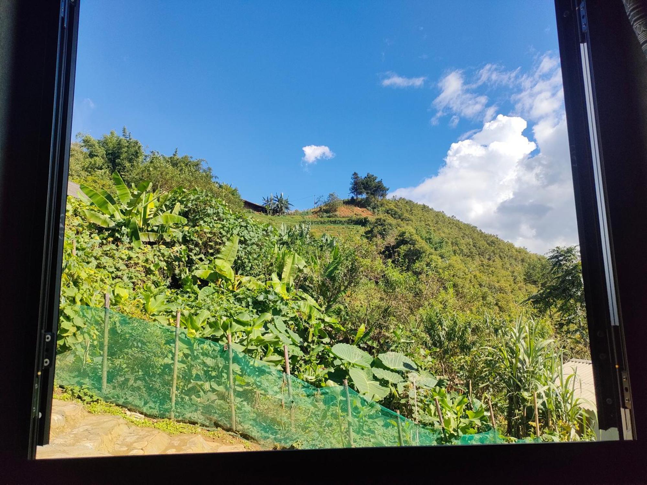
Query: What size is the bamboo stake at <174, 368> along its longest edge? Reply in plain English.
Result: About 121 cm.
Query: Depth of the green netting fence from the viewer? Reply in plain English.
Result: It's roughly 469 cm from the lens.
